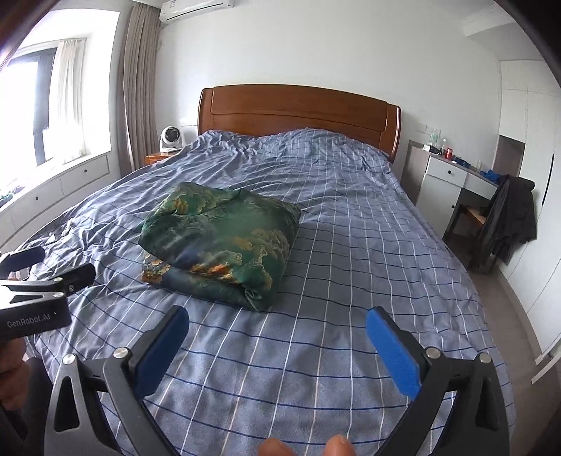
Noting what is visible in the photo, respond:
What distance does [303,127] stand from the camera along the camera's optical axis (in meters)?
1.574

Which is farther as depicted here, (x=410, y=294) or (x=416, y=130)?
(x=416, y=130)

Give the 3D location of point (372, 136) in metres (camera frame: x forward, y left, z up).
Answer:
(1.499, -0.778, 0.848)

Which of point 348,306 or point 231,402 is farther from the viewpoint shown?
point 348,306

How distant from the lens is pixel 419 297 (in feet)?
1.300

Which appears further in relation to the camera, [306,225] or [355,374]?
[306,225]

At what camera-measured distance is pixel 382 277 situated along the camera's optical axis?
443mm

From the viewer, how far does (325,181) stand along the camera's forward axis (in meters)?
0.979

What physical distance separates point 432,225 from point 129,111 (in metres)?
3.010

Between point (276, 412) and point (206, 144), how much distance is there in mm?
1593

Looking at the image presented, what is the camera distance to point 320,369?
0.253m

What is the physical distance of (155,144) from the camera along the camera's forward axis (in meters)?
2.021

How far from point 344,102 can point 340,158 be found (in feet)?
2.035

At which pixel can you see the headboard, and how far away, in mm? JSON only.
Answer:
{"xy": [298, 109], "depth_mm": 1515}

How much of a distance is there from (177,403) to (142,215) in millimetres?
590

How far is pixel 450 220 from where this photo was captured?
140.2 centimetres

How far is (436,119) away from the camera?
1348 mm

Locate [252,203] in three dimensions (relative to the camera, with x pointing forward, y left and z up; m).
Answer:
(0.460, 0.053, 0.081)
